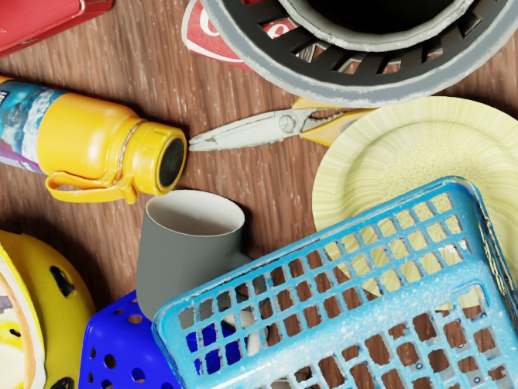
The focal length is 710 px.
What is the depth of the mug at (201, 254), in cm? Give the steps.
Edges: (154, 196), (153, 318)
Actual size ≈ 10.4 cm
Size in the image = √((154 − 153)² + (318 − 196)²) = 122 px
Distance = focal length × actual size / size in the image = 710 × 10.4 / 122 = 60.5 cm
